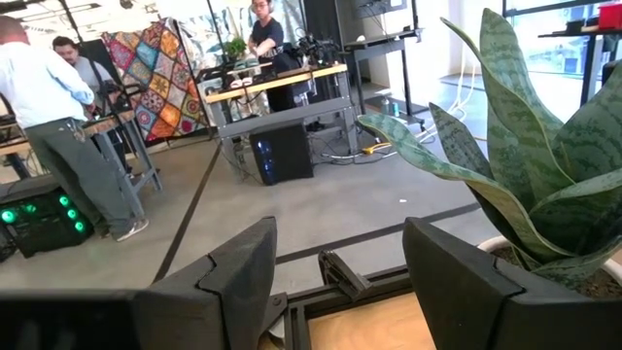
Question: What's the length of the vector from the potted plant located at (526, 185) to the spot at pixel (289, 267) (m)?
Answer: About 1.757 meters.

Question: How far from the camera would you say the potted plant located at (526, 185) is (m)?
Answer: About 0.184 meters.

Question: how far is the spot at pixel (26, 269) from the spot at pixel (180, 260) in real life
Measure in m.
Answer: About 1.415 meters.

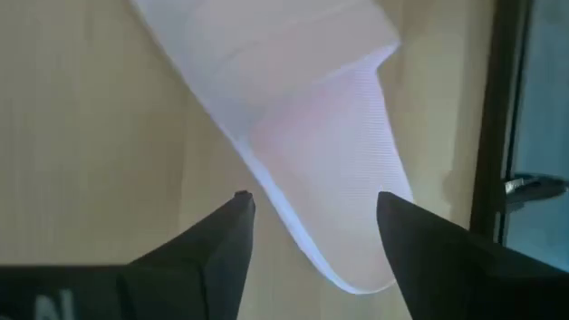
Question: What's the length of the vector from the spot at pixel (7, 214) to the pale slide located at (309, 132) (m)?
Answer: About 0.152 meters.

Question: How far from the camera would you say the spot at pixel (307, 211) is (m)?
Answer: About 0.185 meters.

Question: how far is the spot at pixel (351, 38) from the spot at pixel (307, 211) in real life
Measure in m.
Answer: About 0.113 meters.

